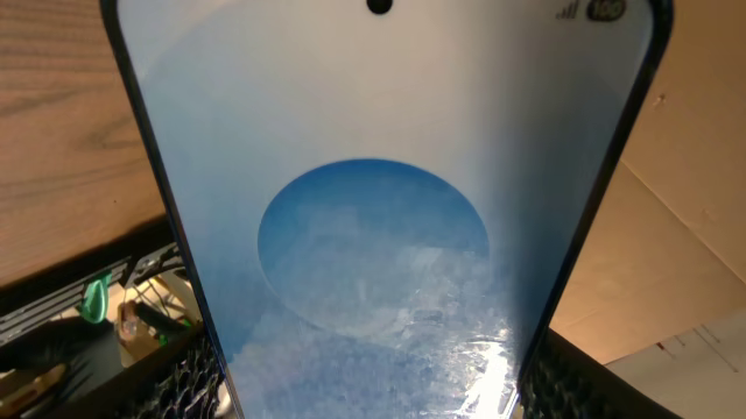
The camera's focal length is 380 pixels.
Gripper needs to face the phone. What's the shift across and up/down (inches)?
0.1 inches to the right; 2.2 inches up

